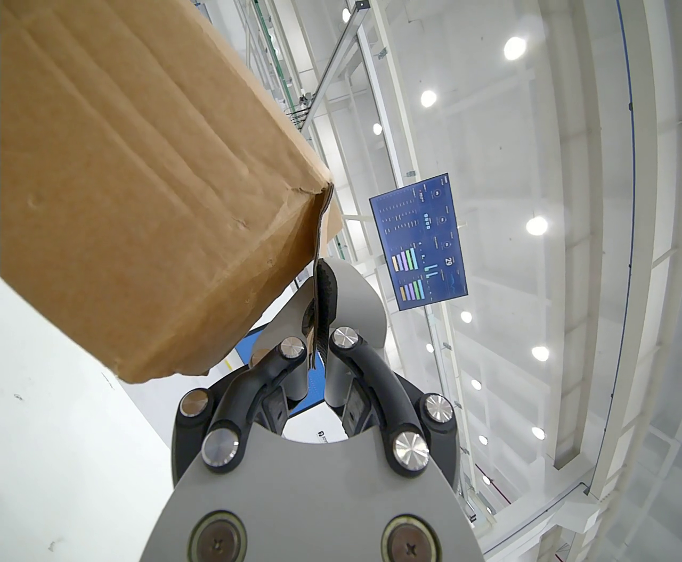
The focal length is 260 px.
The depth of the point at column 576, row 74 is 2.06 m.
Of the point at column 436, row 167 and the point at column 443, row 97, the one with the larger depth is the point at column 436, row 167.
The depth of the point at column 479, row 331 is 4.44 m.
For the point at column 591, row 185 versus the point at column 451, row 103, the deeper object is the point at column 451, row 103.
